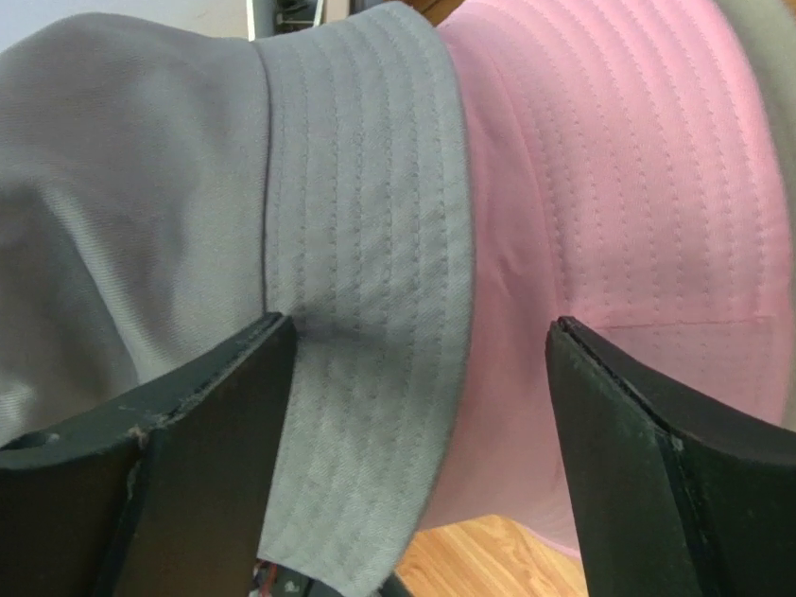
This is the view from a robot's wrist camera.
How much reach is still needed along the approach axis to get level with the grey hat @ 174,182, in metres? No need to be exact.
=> 0.02 metres
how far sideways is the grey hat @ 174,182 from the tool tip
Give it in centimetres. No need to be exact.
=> 6 centimetres to the left
